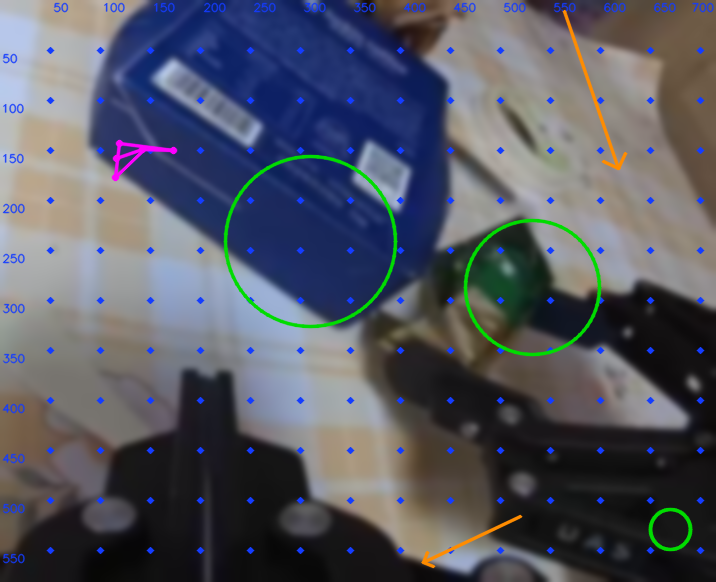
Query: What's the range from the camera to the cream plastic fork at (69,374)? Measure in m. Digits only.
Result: 0.170
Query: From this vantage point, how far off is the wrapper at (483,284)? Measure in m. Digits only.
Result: 0.227
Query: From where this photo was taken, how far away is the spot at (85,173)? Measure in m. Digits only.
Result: 0.206
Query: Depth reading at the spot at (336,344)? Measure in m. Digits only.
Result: 0.241
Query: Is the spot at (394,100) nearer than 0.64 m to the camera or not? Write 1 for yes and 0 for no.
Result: 1
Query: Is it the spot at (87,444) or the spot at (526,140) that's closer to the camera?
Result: spot at (87,444)
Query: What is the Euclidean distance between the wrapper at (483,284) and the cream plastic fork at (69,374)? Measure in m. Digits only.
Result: 0.139
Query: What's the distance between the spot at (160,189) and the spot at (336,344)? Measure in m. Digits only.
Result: 0.084
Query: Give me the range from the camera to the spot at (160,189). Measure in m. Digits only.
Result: 0.214
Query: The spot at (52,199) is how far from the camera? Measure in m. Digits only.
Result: 0.192
